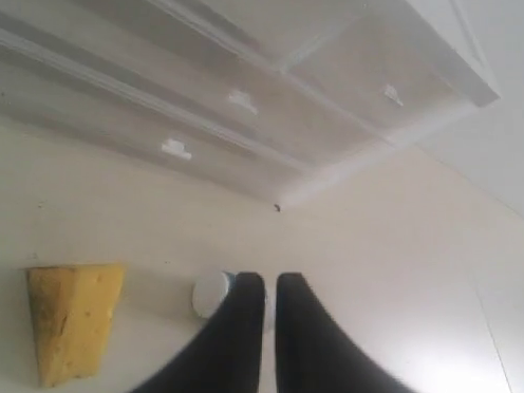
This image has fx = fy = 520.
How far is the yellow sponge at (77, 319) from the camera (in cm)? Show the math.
Physical span ≈ 6.1 cm
Edges: (75, 266), (80, 377)
Apparent span = √((80 - 75)² + (377 - 266)²) = 111 px
Distance = focal length × physical span / apparent span = 520 × 6.1 / 111 = 28.6 cm
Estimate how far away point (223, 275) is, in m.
0.412
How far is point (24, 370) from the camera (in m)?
0.297
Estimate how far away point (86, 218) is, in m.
0.372
